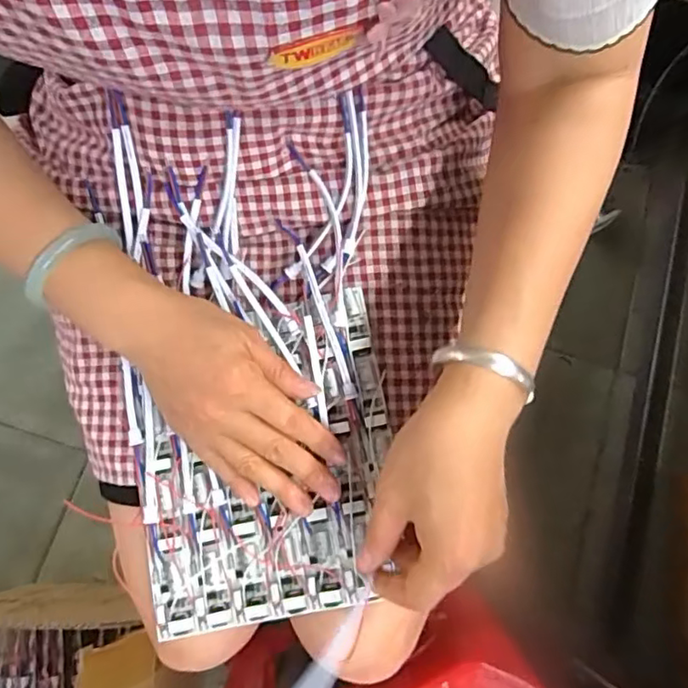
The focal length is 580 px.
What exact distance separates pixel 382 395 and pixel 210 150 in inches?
7.86

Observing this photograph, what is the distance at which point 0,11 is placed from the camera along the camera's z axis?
24.2cm

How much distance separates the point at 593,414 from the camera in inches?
39.54

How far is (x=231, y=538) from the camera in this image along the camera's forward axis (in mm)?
402

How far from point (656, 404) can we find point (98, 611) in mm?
865

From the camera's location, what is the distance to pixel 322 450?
0.389 m

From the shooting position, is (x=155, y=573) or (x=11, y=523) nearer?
(x=155, y=573)

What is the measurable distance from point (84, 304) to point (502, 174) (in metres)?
0.270

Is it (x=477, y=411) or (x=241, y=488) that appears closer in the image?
(x=477, y=411)

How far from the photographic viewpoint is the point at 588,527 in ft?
3.044

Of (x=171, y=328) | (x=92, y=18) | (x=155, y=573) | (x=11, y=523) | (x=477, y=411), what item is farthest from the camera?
(x=11, y=523)

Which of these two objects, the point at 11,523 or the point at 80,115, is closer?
the point at 80,115

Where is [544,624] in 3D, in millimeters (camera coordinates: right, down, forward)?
(299, 419, 872)

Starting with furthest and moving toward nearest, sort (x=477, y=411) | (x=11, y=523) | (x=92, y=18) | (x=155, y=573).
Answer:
(x=11, y=523), (x=155, y=573), (x=477, y=411), (x=92, y=18)

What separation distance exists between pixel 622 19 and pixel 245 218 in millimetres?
252

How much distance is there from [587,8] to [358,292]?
21.4 centimetres

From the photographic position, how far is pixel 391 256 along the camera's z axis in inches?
16.46

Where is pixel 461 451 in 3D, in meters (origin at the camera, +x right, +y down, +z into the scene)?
(0.061, 0.056, 0.304)

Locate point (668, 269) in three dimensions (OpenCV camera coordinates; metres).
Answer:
(0.555, -0.127, 0.999)

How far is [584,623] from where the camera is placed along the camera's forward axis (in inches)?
33.92

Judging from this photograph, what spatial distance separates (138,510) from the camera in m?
0.406

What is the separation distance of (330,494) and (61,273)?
22.1 centimetres

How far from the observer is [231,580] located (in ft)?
1.306
